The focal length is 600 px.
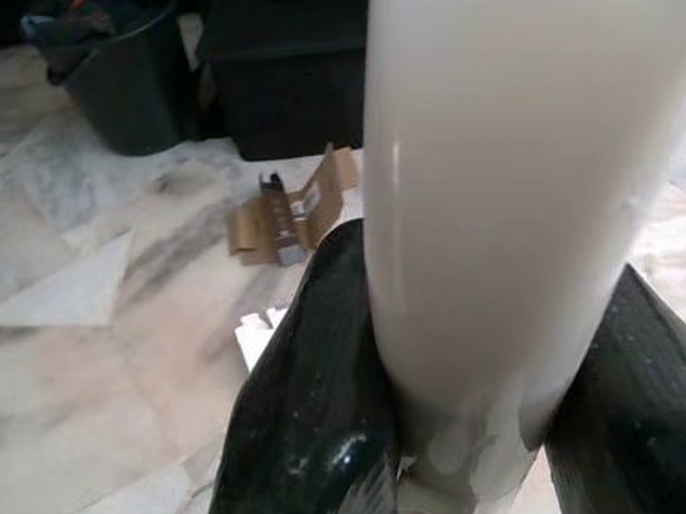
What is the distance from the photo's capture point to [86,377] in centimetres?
95.8

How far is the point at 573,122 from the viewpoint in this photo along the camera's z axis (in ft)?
0.240

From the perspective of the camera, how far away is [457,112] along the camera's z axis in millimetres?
79

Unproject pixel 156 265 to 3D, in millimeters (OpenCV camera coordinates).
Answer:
(-330, 16, 1093)

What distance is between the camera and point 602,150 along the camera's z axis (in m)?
0.075

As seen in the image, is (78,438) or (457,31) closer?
(457,31)

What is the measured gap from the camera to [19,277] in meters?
1.118

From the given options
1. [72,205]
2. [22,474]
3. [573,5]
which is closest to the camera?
[573,5]

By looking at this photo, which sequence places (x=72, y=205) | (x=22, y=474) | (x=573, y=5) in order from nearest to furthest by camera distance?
(x=573, y=5) → (x=22, y=474) → (x=72, y=205)

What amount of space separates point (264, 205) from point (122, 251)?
0.272m

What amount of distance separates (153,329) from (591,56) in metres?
1.002

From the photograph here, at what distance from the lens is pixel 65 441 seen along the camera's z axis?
89.7 centimetres

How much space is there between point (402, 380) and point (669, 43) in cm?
4.9

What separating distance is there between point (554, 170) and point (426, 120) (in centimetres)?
1.9

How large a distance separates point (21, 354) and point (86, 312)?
11.4cm

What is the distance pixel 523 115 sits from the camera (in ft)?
0.245

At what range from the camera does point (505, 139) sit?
7.8cm

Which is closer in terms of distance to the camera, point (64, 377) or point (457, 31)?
point (457, 31)

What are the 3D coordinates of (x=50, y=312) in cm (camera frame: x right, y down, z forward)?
(-49.6, 9.6, 105.3)

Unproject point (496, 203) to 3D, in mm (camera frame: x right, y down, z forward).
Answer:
(22, -8, 84)

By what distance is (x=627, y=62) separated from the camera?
6.7 cm

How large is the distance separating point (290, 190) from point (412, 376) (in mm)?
1132

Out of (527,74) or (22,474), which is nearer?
(527,74)
